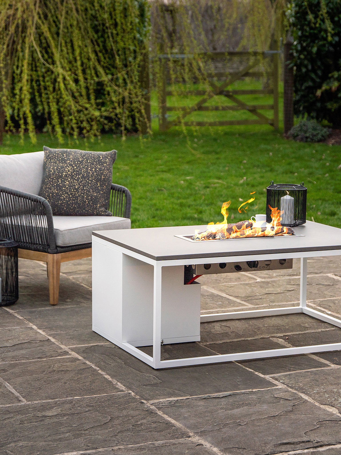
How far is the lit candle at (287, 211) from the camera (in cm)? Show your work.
Opposite edges: (286, 194), (286, 224)
Physical span ≈ 17.3 cm
Apparent span = 224 - 194 = 30 px
Focal length ≈ 1150 px
Depth = focal length × physical span / apparent span = 1150 × 17.3 / 30 = 663.2 cm
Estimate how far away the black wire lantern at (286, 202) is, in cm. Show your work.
Opposite edges: (286, 183), (286, 226)
Physical span ≈ 24.9 cm
Apparent span = 226 - 183 = 43 px
Depth = focal length × physical span / apparent span = 1150 × 24.9 / 43 = 665.9 cm
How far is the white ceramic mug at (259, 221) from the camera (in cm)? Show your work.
Opposite edges: (250, 219), (266, 219)
Physical span ≈ 8.9 cm
Apparent span = 266 - 250 = 16 px
Depth = focal length × physical span / apparent span = 1150 × 8.9 / 16 = 639.7 cm
